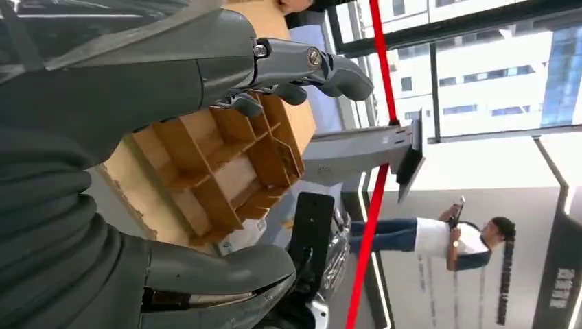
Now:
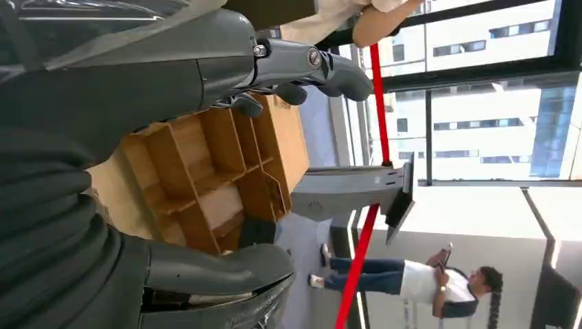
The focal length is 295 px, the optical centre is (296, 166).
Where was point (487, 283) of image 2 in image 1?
[500, 233]
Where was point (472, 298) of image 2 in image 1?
[485, 249]
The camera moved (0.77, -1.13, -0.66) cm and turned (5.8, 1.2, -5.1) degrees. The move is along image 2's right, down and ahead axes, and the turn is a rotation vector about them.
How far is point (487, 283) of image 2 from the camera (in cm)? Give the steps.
Same point in image 1: (500, 233)
Lens distortion: small
With the camera's turn undone = (500, 233) rotated by (-5.8, -1.2, 5.1) degrees = (489, 282)
Disparity in x = 489 - 487 = 2 px, too small to triangulate
Depth ≈ 188.8 cm
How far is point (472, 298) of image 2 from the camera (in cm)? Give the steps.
Same point in image 1: (485, 249)
Lens distortion: small
With the camera's turn undone = (485, 249) rotated by (-5.8, -1.2, 5.1) degrees = (474, 298)
Disparity in x = 474 - 472 = 2 px, too small to triangulate
Depth ≈ 188.0 cm
